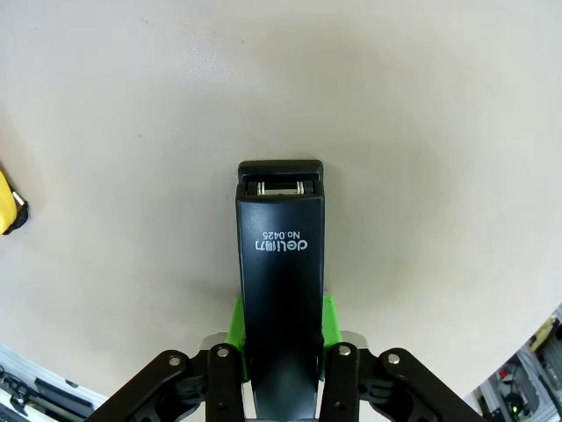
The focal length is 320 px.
**Depth-wise, which is further back, the point at (98, 291) or the stapler near (281, 255)?**
Of the pair the point at (98, 291) and the stapler near (281, 255), the one farther out is the point at (98, 291).

**How far is the point at (94, 39) located from the point at (98, 291)?**
Measured in 3D, the distance from the point at (94, 39) to the point at (98, 291) is 13.3 centimetres.

**Work out which of the point at (89, 332) and the point at (94, 39) is closer to the camera.**
Between the point at (89, 332) and the point at (94, 39), the lens is nearest to the point at (94, 39).

